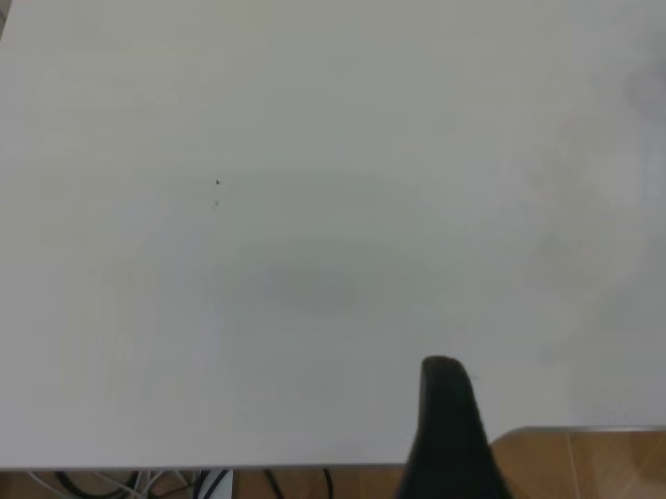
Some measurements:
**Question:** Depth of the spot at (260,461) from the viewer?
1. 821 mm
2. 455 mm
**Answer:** 2.

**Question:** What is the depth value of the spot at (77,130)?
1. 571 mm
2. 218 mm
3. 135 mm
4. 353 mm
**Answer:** 1.

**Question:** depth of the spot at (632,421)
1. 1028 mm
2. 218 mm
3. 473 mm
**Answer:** 3.

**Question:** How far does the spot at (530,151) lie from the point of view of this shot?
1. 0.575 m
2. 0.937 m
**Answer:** 1.

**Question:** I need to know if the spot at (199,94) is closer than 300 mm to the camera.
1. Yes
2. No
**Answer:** 2.

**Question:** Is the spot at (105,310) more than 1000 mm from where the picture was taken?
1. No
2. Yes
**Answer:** 1.

